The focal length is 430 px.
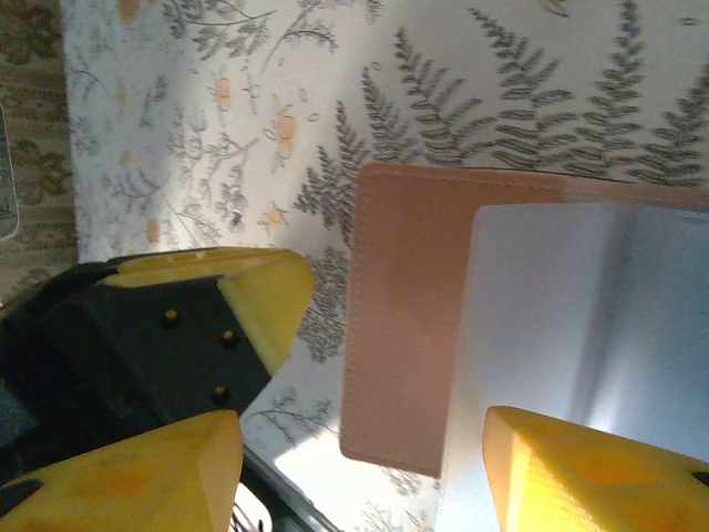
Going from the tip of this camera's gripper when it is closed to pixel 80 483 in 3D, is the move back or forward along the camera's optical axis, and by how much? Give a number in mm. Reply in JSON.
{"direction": "back", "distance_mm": 29}

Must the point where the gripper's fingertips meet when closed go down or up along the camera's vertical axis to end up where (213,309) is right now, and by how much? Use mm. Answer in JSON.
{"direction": "up", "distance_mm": 23}

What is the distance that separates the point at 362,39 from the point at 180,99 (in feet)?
0.492

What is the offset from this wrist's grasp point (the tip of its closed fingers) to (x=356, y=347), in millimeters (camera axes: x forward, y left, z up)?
(49, 2, 9)

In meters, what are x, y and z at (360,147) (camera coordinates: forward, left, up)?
(0.176, -0.001, 0.048)

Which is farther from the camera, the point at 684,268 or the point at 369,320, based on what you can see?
the point at 369,320

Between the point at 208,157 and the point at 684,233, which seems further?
the point at 208,157

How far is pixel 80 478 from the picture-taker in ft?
0.213

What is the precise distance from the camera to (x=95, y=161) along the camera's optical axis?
1.235 ft

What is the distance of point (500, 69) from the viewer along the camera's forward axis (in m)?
0.134

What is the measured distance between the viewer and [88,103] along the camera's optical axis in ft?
1.217

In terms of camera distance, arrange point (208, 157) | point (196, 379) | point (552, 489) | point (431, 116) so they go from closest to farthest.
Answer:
1. point (552, 489)
2. point (196, 379)
3. point (431, 116)
4. point (208, 157)

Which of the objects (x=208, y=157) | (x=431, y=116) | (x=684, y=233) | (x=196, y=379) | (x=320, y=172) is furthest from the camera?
(x=208, y=157)

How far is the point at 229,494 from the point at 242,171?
0.179 metres

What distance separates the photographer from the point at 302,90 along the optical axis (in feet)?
0.636

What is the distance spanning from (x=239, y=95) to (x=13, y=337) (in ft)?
0.533

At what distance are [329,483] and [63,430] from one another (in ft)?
0.480

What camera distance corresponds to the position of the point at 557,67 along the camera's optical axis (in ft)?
0.405

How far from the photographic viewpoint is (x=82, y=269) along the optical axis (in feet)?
0.467

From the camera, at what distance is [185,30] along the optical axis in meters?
0.251

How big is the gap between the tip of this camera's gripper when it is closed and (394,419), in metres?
0.054

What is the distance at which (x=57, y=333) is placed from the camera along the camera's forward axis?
0.112 metres

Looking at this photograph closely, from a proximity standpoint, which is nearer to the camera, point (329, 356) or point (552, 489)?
point (552, 489)

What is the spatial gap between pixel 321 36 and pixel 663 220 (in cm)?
14.6

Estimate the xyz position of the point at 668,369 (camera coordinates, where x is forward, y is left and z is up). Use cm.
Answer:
(10.8, -7.8, -2.6)

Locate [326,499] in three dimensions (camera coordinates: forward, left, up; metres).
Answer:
(0.226, 0.017, -0.123)

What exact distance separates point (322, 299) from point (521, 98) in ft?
0.393
